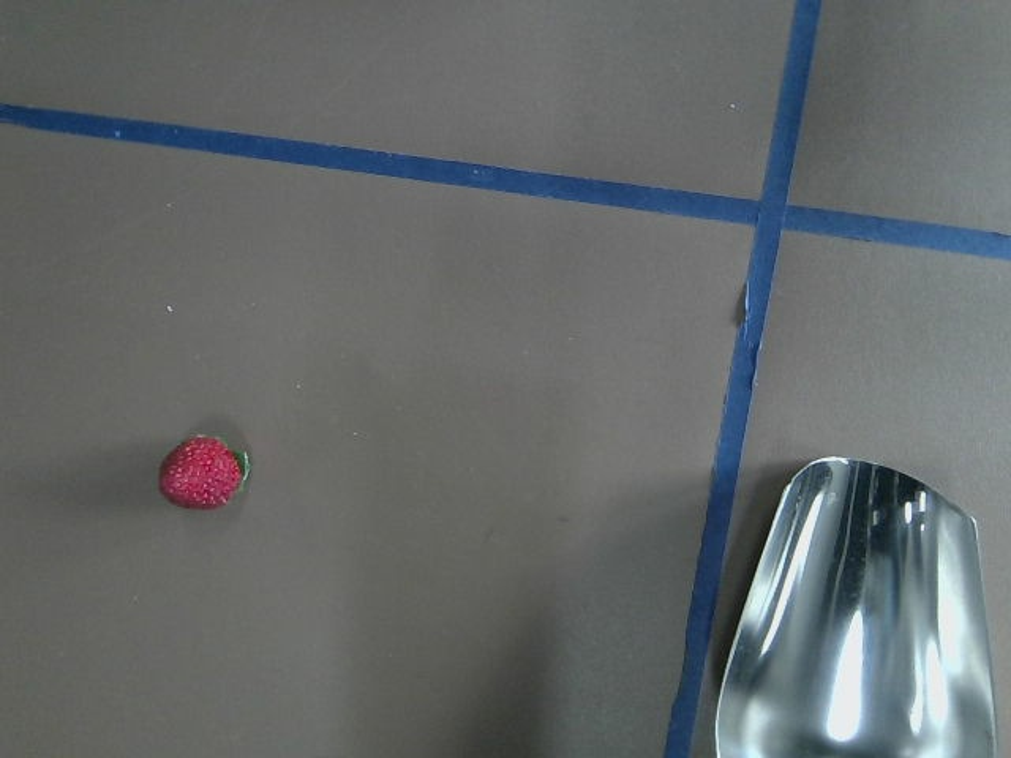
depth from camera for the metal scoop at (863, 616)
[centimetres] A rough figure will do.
28 centimetres.
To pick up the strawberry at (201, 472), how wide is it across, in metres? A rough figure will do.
0.03 metres.
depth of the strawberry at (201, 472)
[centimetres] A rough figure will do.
30 centimetres.
